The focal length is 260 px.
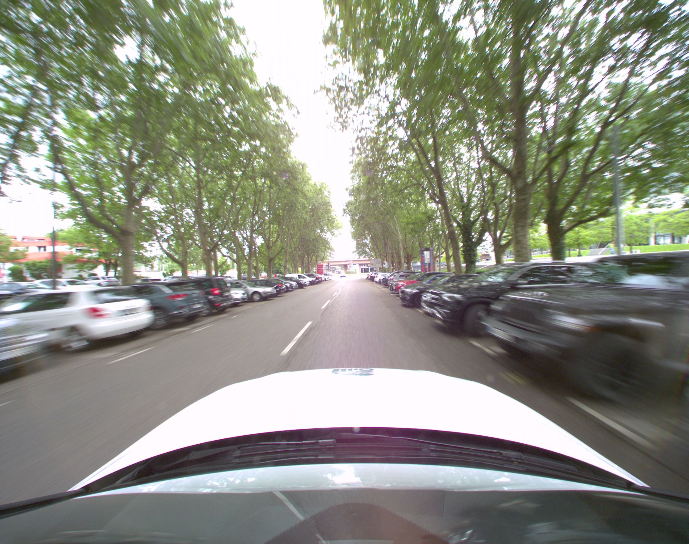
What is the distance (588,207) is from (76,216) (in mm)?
42449

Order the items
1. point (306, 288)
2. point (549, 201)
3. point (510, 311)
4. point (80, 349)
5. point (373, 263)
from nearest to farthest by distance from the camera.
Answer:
point (510, 311) < point (80, 349) < point (549, 201) < point (306, 288) < point (373, 263)

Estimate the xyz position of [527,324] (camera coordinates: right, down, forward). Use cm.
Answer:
(260, 78, 376)

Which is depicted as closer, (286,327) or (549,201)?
(286,327)

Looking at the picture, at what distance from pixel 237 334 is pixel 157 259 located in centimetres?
5106

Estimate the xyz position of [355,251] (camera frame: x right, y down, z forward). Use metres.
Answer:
(1.57, -4.87, 66.14)

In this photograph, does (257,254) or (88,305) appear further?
(257,254)

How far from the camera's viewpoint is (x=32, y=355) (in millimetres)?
4492

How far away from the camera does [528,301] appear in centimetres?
382

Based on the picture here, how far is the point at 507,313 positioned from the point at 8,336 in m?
8.24

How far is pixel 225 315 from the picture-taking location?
10797 millimetres

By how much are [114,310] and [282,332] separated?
409cm

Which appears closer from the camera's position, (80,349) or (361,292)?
(80,349)

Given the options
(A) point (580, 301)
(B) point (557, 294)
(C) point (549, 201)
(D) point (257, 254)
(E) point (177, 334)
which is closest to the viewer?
(A) point (580, 301)

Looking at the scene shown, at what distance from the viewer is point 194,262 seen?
62.8 metres

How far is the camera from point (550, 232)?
18672 mm

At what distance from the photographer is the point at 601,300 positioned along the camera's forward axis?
315 centimetres

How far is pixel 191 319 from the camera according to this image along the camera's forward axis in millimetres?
9759

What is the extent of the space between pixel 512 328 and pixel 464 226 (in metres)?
31.7

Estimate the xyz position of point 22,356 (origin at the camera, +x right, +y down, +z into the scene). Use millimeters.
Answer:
(-5530, 1439, 4357)

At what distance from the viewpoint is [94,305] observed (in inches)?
241

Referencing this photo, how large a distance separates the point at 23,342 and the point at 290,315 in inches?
240

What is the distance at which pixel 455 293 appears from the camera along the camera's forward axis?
6.08 meters
